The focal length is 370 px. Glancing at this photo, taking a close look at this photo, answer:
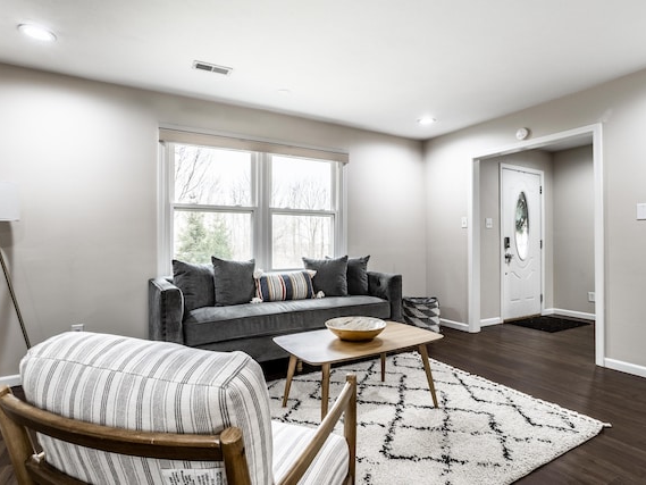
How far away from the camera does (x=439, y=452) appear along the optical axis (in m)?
1.91

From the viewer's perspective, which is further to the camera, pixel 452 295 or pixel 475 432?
pixel 452 295

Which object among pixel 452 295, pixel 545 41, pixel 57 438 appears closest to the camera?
pixel 57 438

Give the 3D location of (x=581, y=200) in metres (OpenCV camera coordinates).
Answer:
(3.63, -0.59, 5.24)

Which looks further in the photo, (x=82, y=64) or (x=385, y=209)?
(x=385, y=209)

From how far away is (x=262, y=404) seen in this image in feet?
2.32

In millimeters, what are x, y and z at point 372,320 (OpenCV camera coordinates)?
(343, 539, 2572)

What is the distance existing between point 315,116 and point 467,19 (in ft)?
6.84

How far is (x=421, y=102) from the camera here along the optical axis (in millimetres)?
3719

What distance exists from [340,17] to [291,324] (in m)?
2.28

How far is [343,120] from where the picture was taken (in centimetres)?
429

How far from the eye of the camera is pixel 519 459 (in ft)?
6.07

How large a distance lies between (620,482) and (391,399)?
122cm

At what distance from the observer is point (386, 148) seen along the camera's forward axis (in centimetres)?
480

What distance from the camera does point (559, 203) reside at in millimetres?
5534

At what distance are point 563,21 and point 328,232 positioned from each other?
9.39ft

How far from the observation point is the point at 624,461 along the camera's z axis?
1.85 meters

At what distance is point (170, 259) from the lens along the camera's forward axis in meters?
3.51

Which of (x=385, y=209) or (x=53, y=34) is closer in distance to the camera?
(x=53, y=34)

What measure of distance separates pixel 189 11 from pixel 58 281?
2280mm

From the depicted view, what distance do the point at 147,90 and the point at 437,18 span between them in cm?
254

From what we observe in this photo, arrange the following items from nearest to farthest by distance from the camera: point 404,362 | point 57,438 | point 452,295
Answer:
point 57,438 → point 404,362 → point 452,295

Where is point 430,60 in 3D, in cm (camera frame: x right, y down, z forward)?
(82, -138, 285)
